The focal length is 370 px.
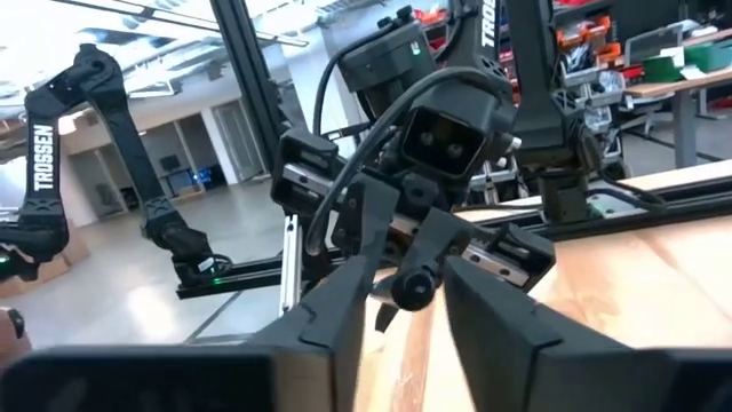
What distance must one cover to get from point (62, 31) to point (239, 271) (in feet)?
15.316

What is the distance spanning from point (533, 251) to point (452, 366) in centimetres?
15.1

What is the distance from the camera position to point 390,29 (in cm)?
26.7

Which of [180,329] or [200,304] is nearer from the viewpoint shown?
[180,329]

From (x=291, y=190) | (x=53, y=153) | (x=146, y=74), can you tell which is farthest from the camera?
(x=146, y=74)

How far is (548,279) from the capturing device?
0.399m

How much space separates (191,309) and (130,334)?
40.9 centimetres

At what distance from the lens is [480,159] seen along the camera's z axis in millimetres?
215

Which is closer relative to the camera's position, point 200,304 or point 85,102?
point 85,102

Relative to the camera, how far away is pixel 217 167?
5.141 meters

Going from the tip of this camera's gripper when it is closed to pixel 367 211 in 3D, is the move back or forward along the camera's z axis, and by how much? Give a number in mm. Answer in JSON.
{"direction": "forward", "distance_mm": 102}

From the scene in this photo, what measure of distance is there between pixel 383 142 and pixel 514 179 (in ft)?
6.353

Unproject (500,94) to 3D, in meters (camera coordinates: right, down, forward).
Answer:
(0.083, -0.071, 0.231)

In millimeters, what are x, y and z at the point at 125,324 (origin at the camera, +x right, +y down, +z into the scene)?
(-1811, 869, 2735)

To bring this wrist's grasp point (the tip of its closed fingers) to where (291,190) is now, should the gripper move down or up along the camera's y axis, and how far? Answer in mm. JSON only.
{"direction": "up", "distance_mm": 31}

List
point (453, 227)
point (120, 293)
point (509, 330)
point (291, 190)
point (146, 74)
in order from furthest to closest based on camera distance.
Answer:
point (146, 74), point (120, 293), point (291, 190), point (453, 227), point (509, 330)

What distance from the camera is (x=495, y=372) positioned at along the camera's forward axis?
7.2cm

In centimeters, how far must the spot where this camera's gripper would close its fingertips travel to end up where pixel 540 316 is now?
4.6

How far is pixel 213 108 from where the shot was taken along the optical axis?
16.455 ft

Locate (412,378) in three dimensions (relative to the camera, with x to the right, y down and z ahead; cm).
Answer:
(3.9, 14.8, 31.9)

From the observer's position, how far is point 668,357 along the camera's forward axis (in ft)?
0.116

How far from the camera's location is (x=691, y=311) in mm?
300

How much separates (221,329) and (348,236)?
7.697 ft

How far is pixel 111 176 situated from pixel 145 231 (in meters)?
5.263

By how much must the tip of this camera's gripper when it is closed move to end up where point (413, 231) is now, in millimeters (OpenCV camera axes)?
(18, -4, 123)

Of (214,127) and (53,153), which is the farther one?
(214,127)

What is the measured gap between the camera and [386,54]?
0.856 ft
